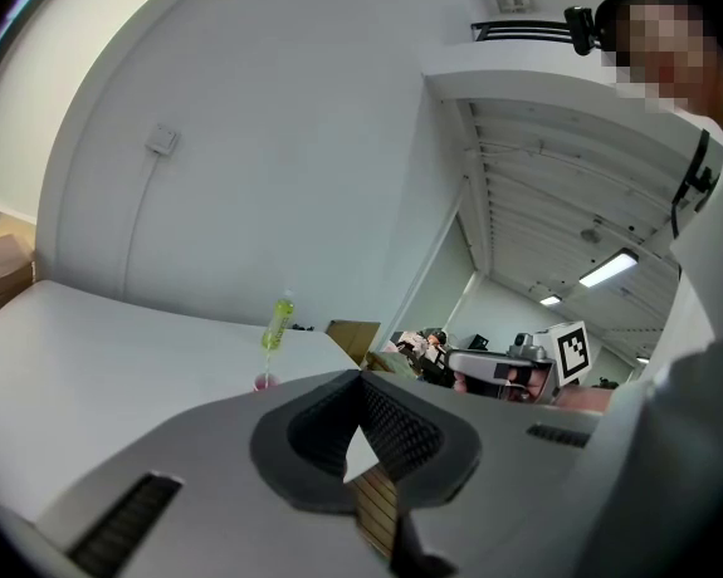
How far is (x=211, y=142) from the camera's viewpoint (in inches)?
15.76

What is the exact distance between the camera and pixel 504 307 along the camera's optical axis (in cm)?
412.7

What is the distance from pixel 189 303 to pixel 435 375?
2861mm

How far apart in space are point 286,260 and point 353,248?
1.319ft

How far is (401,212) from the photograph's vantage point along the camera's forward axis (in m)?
1.20

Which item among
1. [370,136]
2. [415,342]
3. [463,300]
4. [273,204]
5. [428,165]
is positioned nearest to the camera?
[273,204]

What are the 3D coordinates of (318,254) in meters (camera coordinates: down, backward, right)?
(-0.170, -0.904, -0.210)

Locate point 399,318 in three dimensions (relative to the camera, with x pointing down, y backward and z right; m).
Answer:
(0.297, -1.864, 0.377)

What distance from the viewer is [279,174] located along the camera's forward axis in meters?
0.60

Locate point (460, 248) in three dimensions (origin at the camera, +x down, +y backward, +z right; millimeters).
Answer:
(-680, -2935, 1671)

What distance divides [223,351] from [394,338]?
2.47m

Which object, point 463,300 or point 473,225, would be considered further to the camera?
point 463,300

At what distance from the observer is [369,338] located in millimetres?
1633

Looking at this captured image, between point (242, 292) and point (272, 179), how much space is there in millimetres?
467

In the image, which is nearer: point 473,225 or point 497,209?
point 497,209

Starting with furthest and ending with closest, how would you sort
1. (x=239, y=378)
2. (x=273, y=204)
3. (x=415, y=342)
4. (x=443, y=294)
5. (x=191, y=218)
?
(x=443, y=294)
(x=415, y=342)
(x=273, y=204)
(x=191, y=218)
(x=239, y=378)

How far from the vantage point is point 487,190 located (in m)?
1.90

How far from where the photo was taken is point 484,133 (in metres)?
1.17

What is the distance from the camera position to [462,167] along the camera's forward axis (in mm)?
1523

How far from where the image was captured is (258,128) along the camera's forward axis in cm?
47.1

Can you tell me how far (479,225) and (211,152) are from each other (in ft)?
9.74

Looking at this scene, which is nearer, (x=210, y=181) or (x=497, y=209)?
(x=210, y=181)

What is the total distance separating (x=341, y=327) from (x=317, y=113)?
1209mm
